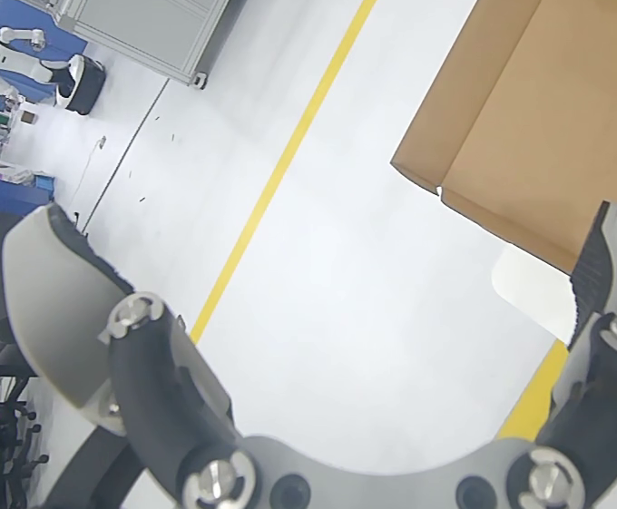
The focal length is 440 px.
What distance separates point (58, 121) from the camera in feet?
16.0
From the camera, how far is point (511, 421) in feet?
3.4
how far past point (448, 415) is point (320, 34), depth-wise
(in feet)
2.5
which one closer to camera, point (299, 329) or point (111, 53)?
point (299, 329)
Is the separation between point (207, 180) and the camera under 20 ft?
Yes
